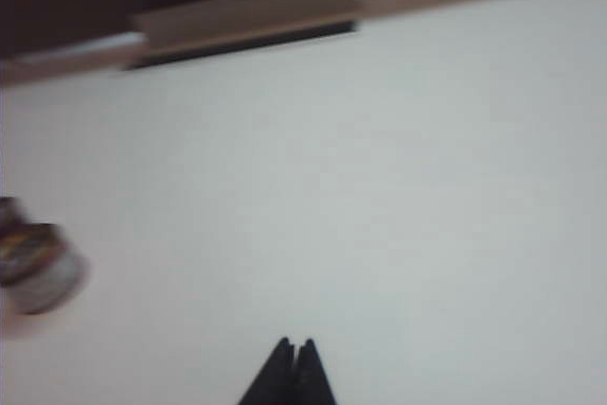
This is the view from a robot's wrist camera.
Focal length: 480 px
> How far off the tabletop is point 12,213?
Approximately 1.3 inches.
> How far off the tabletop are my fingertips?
Approximately 5.3 inches.
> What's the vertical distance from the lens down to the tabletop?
Approximately 8.4 inches.
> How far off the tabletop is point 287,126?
Approximately 0.0 inches.
